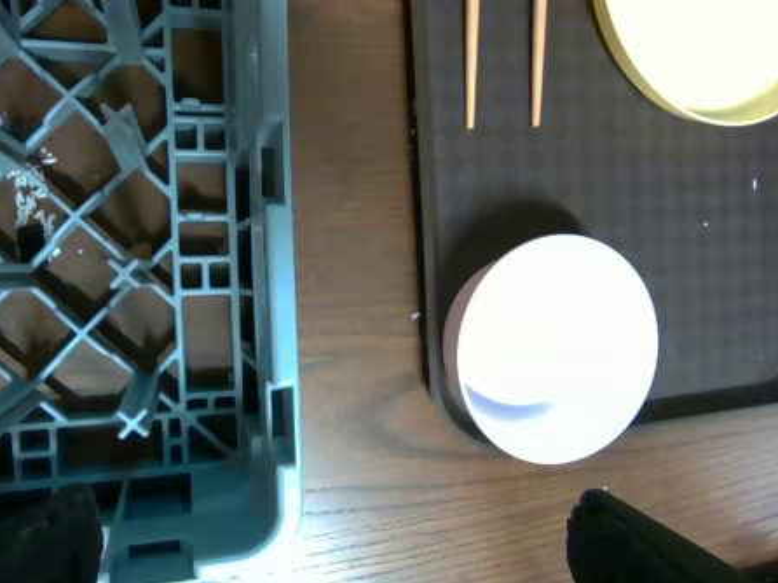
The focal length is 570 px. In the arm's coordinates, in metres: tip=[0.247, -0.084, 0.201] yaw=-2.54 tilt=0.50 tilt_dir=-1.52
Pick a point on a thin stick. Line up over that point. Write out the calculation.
Thin stick: pixel (470, 70)
Going straight down, the gripper lands at: (226, 365)
Error right in the image ≈ 0.133 m
Error up in the image ≈ 0.164 m
Image right, in the arm's axes = (cos(yaw), sin(yaw)) = (cos(-2.54), sin(-2.54)) = (-0.824, -0.566)
Image up, in the arm's axes = (-sin(yaw), cos(yaw)) = (0.566, -0.824)
Move = error right × image right + error up × image up = 0.133 × (-0.824, -0.566) + 0.164 × (0.566, -0.824) = (-0.017, -0.210) m
New position = tip + move = (0.247, -0.084) + (-0.017, -0.210) = (0.230, -0.294) m
Length of the move = √((-0.017)² + (-0.210)²) = 0.211 m
Lined up already (within 0.02 m)? 0.211 ≥ 0.02, so no
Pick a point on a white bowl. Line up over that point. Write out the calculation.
White bowl: pixel (552, 325)
Going straight down, the gripper lands at: (226, 365)
Error right in the image ≈ 0.188 m
Error up in the image ≈ 0.020 m
Image right, in the arm's axes = (cos(yaw), sin(yaw)) = (cos(-2.54), sin(-2.54)) = (-0.824, -0.566)
Image up, in the arm's axes = (-sin(yaw), cos(yaw)) = (0.566, -0.824)
Move = error right × image right + error up × image up = 0.188 × (-0.824, -0.566) + 0.020 × (0.566, -0.824) = (-0.144, -0.123) m
New position = tip + move = (0.247, -0.084) + (-0.144, -0.123) = (0.103, -0.207) m
Length of the move = √((-0.144)² + (-0.123)²) = 0.189 m
Lined up already (within 0.02 m)? 0.189 ≥ 0.02, so no
